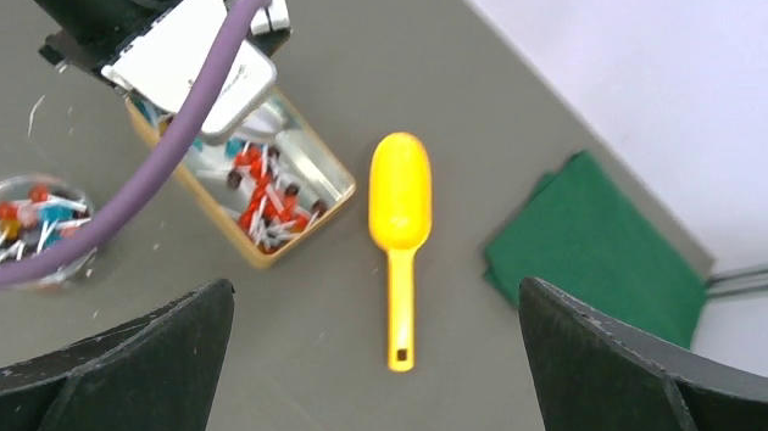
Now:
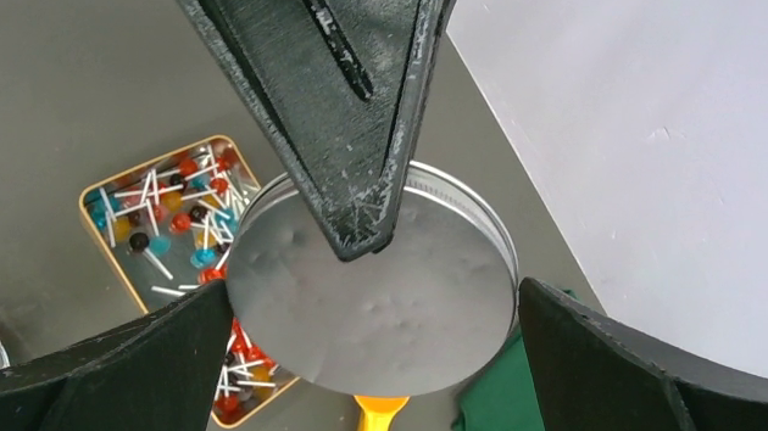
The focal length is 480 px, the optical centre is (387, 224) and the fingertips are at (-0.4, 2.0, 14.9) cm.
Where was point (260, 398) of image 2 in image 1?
[293, 242]
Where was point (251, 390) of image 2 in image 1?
[286, 239]
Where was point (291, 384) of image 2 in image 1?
[320, 220]
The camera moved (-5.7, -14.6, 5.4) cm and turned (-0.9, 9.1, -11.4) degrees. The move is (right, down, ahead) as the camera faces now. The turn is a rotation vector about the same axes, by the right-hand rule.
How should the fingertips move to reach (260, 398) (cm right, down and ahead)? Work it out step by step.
Match in image 1: (293, 242)
Lens distortion: small
With the camera's turn undone = (293, 242) rotated by (0.9, -9.1, 11.4) degrees = (210, 208)
Parallax in y = 208 − 398 = -190 px
Pixels from centre = 208 − 224 = -16 px
Depth = (focal length × move down − pixels from centre × move ahead) ÷ parallax = (480 × (-14.6) − (-16) × 5.4) ÷ (-190) = (-7008 − (-86.4)) ÷ (-190) = -6921.6 ÷ (-190) = 36.4 cm
Right of the camera ≈ -9.7 cm
Down from the camera ≈ 13.4 cm
Offset = (right, down, depth) − fingertips = (-9.7, 13.4, 36.4) − (-0.4, 2.0, 14.9) = (-9.3, 11.4, 21.5) cm
Is that point where the fingertips would close? no
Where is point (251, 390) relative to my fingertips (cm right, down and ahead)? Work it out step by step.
Match in image 1: (286, 239)
Lens distortion: small
With the camera's turn undone = (286, 239) rotated by (0.9, -9.1, 11.4) degrees = (203, 203)
Parallax in y = 203 − 390 = -187 px
Pixels from centre = 203 − 224 = -21 px
Depth = (focal length × move down − pixels from centre × move ahead) ÷ parallax = (480 × (-14.6) − (-21) × 5.4) ÷ (-187) = (-7008 − (-113.4)) ÷ (-187) = -6894.6 ÷ (-187) = 36.9 cm
Right of the camera = (x − centre x) × depth ÷ focal length = (251 − 387) × 36.9 ÷ 480 = -10.5 cm
Down from the camera = (y − centre y) × depth ÷ focal length = (390 − 224) × 36.9 ÷ 480 = 12.8 cm
Offset = (right, down, depth) − fingertips = (-10.5, 12.8, 36.9) − (-0.4, 2.0, 14.9) = (-10.1, 10.8, 22.0) cm
Is that point where the fingertips would close? no
